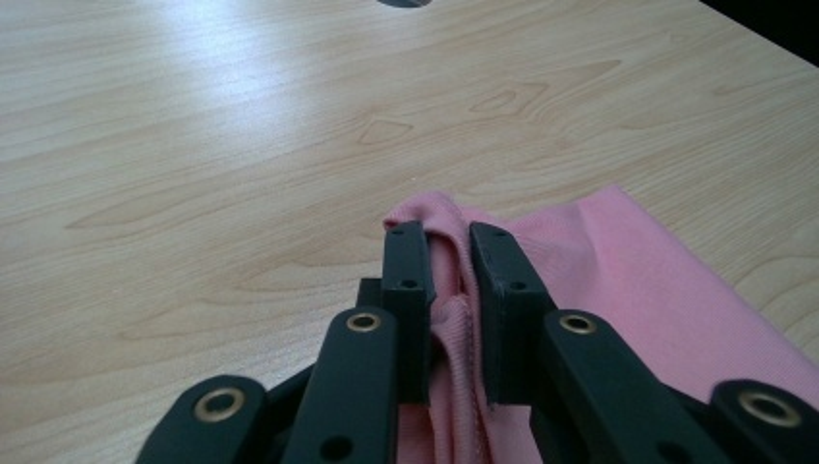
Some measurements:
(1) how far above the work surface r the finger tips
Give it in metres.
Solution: 0.051
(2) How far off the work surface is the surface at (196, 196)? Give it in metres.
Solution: 0.000
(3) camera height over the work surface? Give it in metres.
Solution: 0.146
